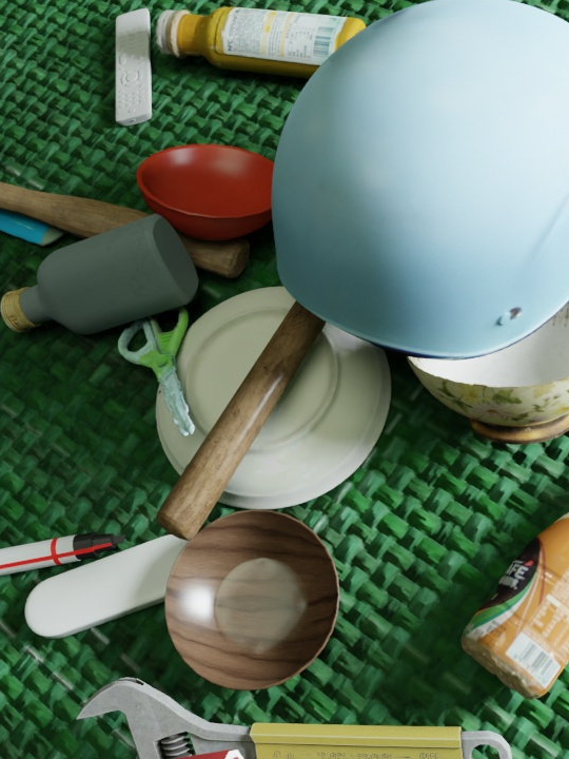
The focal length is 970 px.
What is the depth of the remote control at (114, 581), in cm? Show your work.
Edge pixels: (25, 605), (184, 547)
True size across the line of sight ≈ 12.1 cm
Size in pixels = √((184 - 25)² + (605 - 547)²) = 169 px
Depth = focal length · true size / size in pixels = 970 · 12.1 / 169 = 69.4 cm
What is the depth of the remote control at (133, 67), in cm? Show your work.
Edge pixels: (132, 11), (134, 124)
True size across the line of sight ≈ 10.6 cm
Size in pixels = √((134 - 132)² + (124 - 11)²) = 113 px
Depth = focal length · true size / size in pixels = 970 · 10.6 / 113 = 91.0 cm
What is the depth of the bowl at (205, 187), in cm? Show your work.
Edge pixels: (137, 183), (272, 183)
True size across the line of sight ≈ 10.8 cm
Size in pixels = 272 - 137 = 135 px
Depth = focal length · true size / size in pixels = 970 · 10.8 / 135 = 77.6 cm
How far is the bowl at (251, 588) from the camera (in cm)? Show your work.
Edge pixels: (251, 510), (251, 690)
True size across the line of sight ≈ 12.1 cm
Size in pixels = 690 - 510 = 180 px
Depth = focal length · true size / size in pixels = 970 · 12.1 / 180 = 65.2 cm
